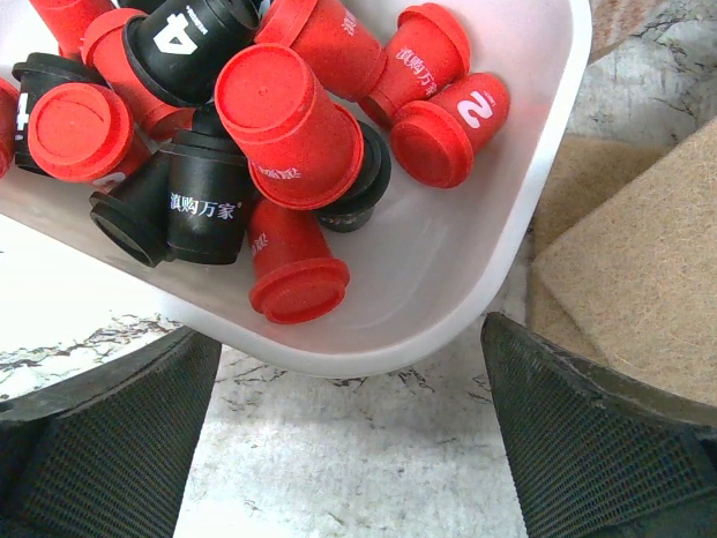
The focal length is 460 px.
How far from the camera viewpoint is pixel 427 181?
0.591 ft

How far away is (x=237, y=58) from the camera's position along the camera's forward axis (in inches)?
4.30

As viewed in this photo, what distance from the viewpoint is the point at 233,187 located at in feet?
0.48

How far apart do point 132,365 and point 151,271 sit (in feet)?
0.28

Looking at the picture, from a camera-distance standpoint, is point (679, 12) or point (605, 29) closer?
point (605, 29)

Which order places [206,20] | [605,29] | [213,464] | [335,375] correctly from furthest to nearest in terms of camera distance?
[605,29]
[213,464]
[206,20]
[335,375]

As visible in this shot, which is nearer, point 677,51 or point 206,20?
point 206,20

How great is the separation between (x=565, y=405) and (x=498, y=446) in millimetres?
87

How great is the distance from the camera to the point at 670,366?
0.15 metres

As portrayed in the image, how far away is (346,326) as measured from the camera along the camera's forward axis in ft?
0.58

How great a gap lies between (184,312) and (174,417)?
0.03 m

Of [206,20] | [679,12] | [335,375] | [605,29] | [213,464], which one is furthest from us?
[679,12]

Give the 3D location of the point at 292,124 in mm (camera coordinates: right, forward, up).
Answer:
(-16, 108, 34)

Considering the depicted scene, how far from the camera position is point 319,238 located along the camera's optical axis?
0.540ft

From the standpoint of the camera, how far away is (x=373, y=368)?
0.11m

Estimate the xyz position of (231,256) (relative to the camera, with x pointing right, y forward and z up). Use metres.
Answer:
(-0.043, 0.155, 0.004)

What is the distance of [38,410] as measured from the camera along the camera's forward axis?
7.2 centimetres

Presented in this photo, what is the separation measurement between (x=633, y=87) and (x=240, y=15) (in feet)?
0.56

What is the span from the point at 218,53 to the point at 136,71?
3.1 centimetres

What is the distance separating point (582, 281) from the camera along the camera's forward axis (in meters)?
0.15

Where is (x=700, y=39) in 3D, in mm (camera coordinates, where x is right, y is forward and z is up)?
(158, 209, 106)

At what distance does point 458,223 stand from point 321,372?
3.75 inches
